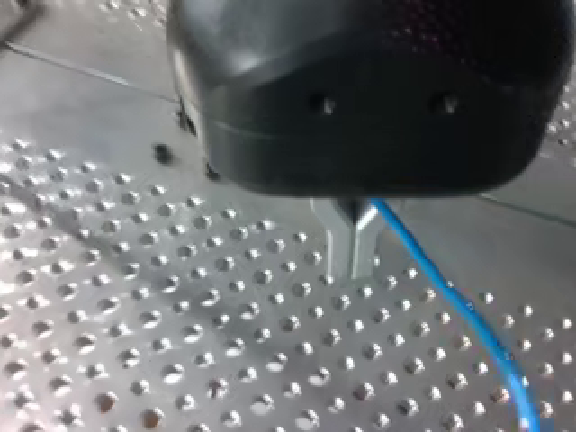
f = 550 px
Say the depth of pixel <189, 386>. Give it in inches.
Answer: Somewhere near 9.1 inches.
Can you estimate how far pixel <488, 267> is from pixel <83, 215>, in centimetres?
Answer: About 21.1 centimetres, straight-line.
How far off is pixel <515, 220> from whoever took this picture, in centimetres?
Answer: Depth: 31.0 centimetres.
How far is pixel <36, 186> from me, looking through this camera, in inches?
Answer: Maybe 11.4 inches.
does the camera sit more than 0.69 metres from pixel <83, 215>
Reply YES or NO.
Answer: NO
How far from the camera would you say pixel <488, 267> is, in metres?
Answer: It's roughly 0.287 metres from the lens.
